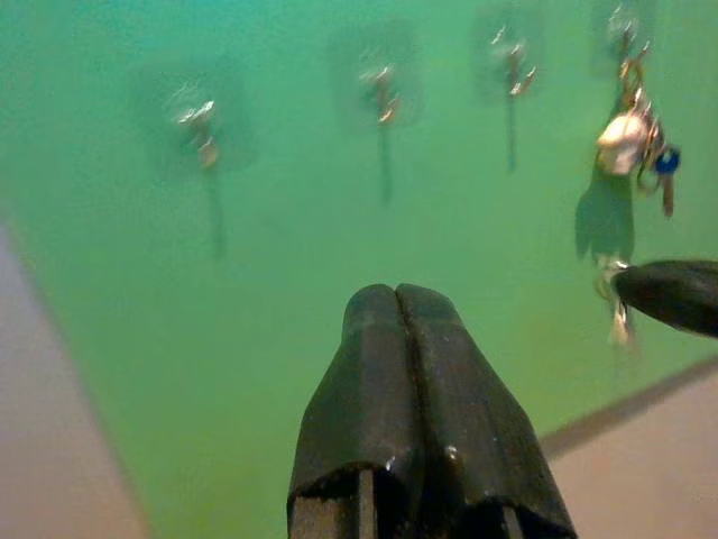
Measure the straight-line distance from the spot at (509, 181) to the spot at (101, 464). In cm, please. Tell me briefly. Roughly 31.9 centimeters in a straight line.
Given the spot at (135, 200) and the spot at (638, 154), return the one closer to the camera. Tell me briefly. The spot at (135, 200).
Calculate the distance from the spot at (600, 457) to the spot at (17, 311). In cm, please. Tell me briefly. Straight line: 53.3 centimeters.
How far away does the spot at (101, 464) sit from the point where this was shot in cm? Tell me briefly. The spot at (101, 464) sits about 28.2 centimeters away.
In this picture, how far from the camera is the spot at (509, 181) in cm? Tell me briefly. It's 31.0 centimeters away.
Give me the depth of the spot at (600, 457). In cm, please. Tell me briefly. Looks like 48.8 centimeters.
Tell me which of the spot at (590, 422) and the spot at (17, 311) sits nearer to the lens. Tell me briefly. That's the spot at (17, 311).
